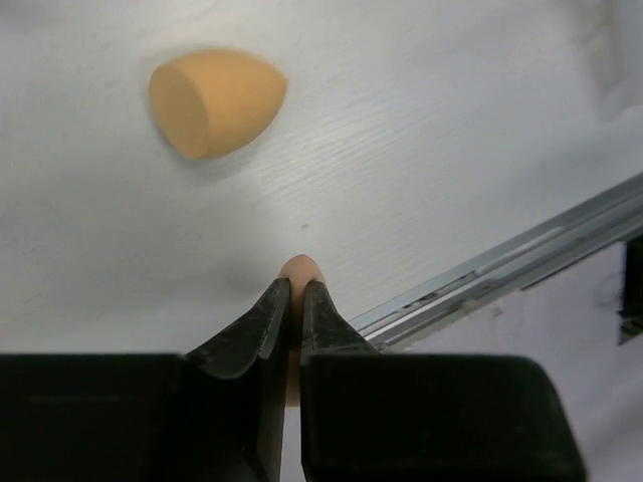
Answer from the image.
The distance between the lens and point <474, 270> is 26 cm.
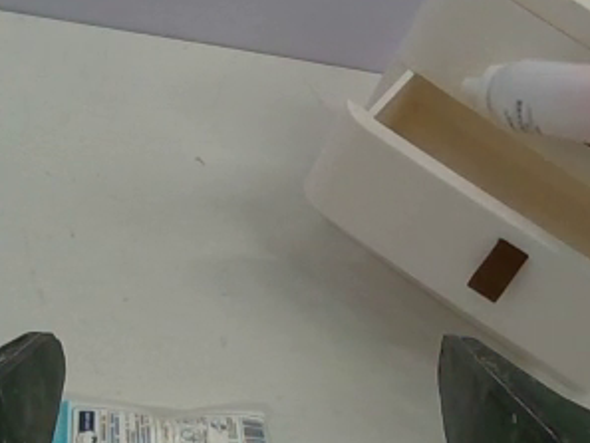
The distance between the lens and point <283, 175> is 66 cm.
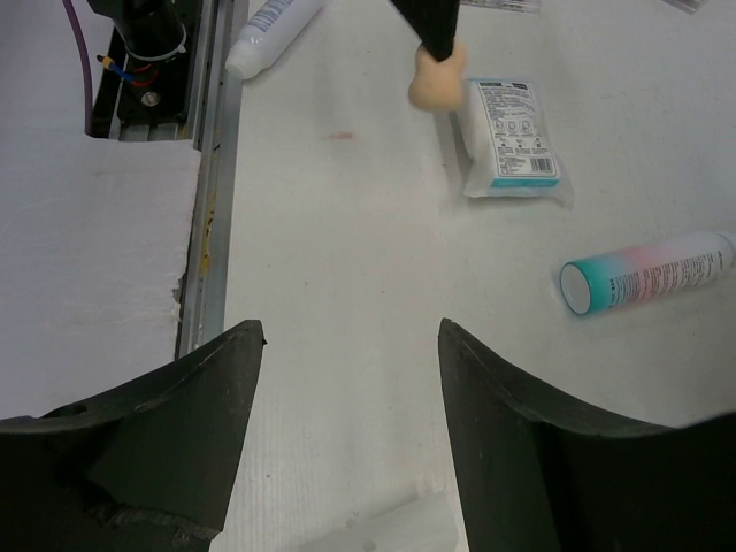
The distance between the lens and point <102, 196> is 42 cm.
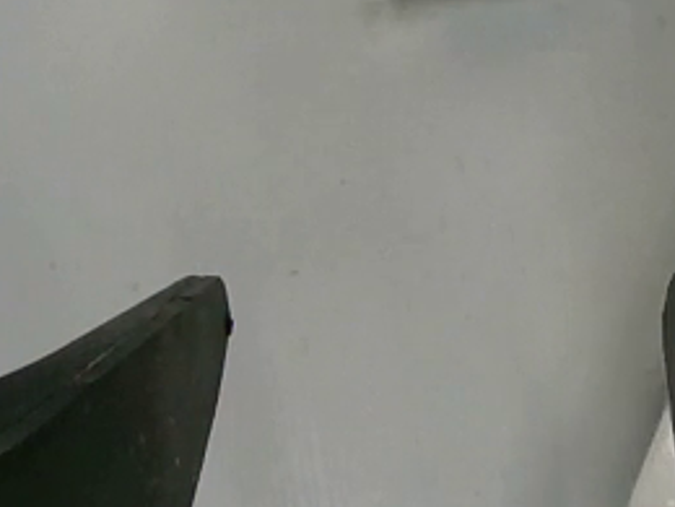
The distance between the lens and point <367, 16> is 43 cm.
